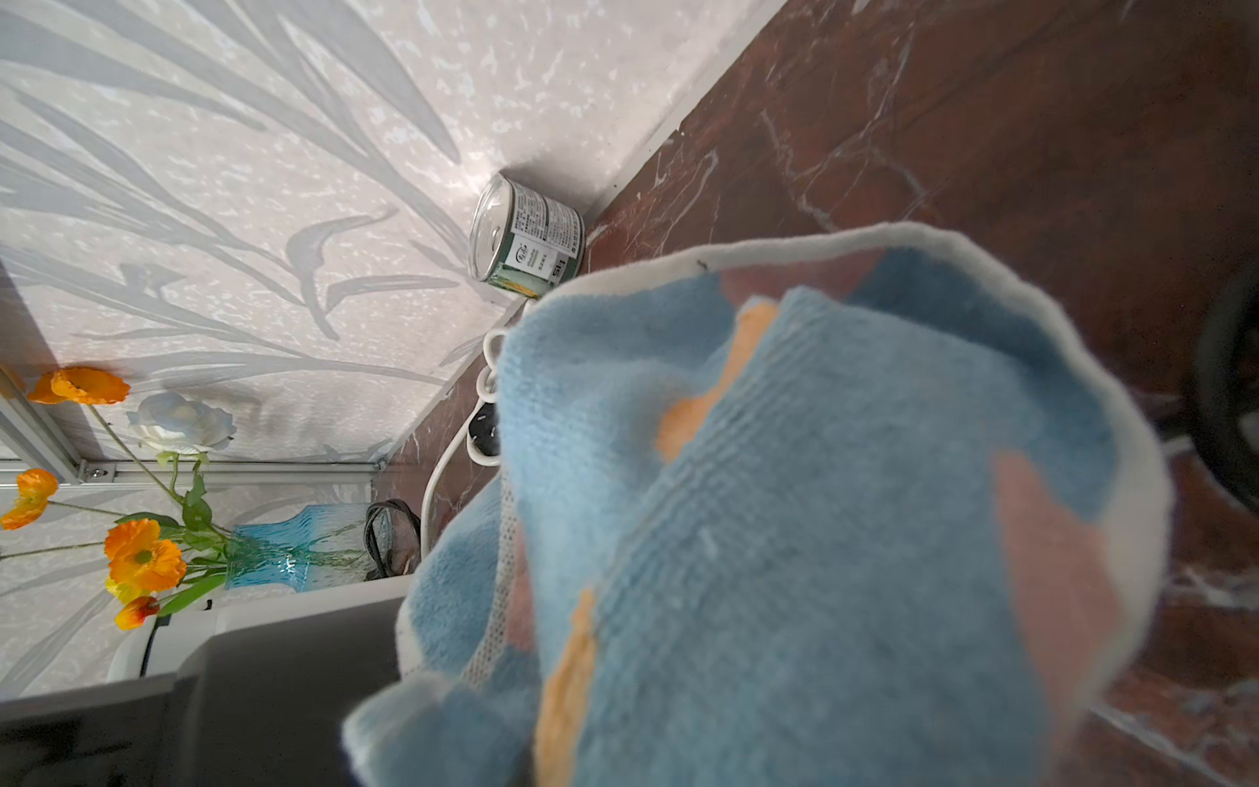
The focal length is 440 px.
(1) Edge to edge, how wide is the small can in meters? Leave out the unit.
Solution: 0.090
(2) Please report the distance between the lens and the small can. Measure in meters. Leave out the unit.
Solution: 0.309
